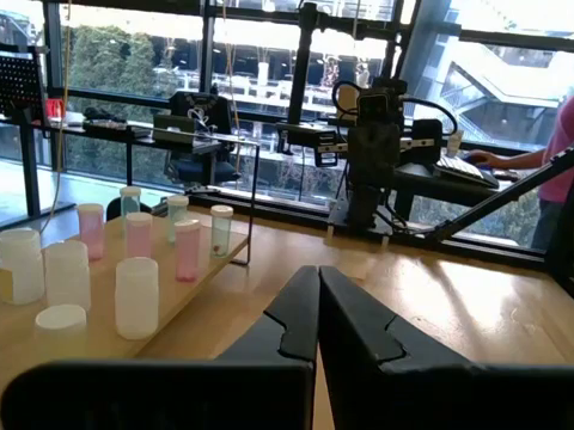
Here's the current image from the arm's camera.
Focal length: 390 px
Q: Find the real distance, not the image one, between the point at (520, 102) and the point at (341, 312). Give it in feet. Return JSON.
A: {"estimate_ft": 11.4}
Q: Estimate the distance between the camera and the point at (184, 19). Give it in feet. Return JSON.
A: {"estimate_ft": 10.8}
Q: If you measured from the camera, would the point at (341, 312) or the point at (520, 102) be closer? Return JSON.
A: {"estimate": "point at (341, 312)"}
